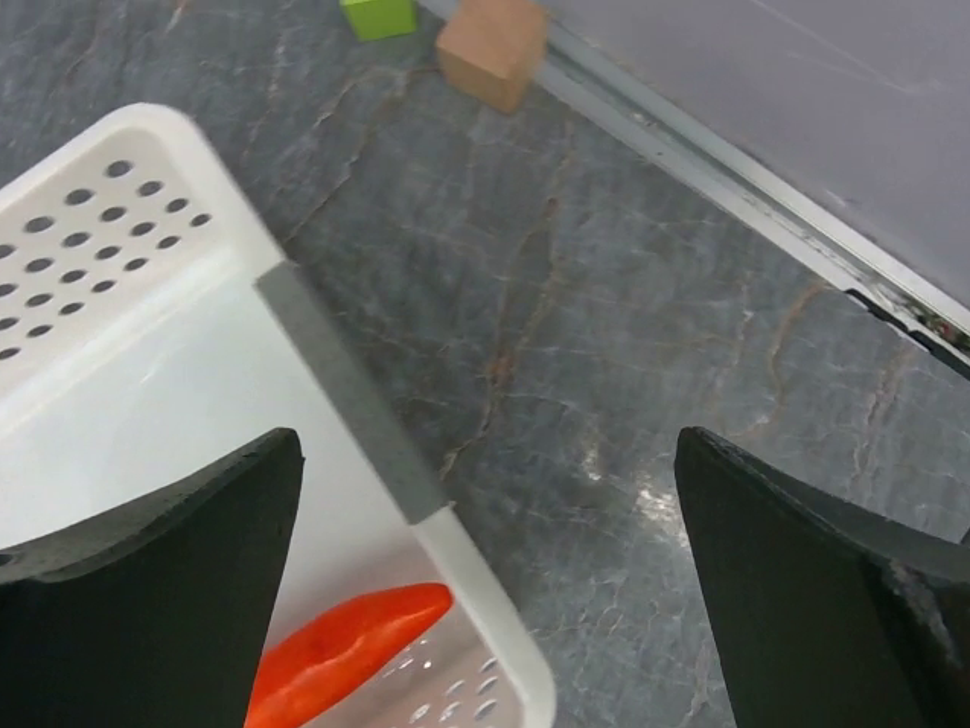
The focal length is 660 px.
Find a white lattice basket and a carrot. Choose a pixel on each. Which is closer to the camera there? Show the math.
White lattice basket: at (92, 337), depth ≈ 26.5 cm
Carrot: at (329, 657), depth ≈ 21.7 cm
Comparison: 21.7 < 26.5
Closer: carrot
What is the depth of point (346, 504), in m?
0.256
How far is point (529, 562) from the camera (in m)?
0.251
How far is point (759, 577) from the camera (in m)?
0.103
